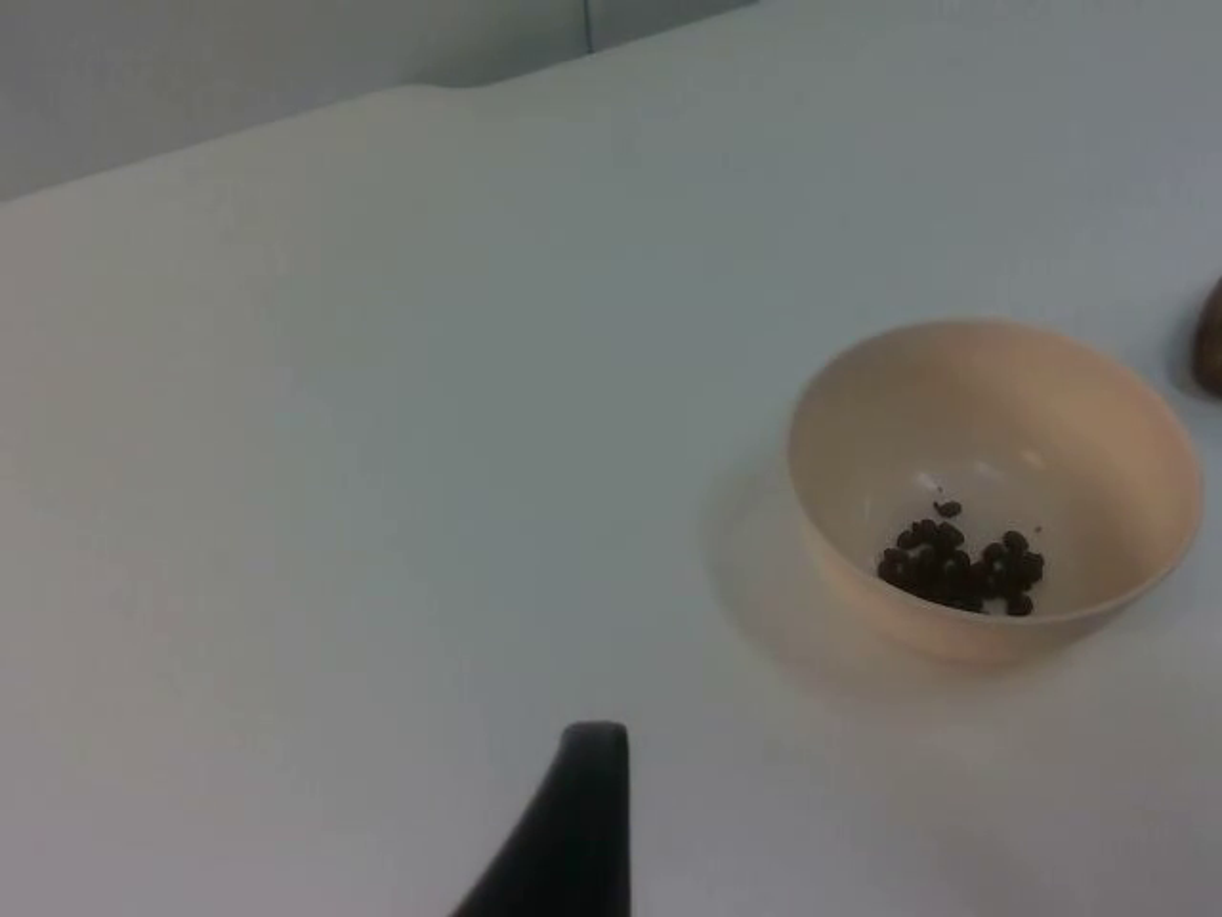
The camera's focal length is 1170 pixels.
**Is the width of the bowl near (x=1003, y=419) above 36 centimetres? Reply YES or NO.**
NO

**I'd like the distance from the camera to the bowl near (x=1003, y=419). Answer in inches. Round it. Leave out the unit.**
19

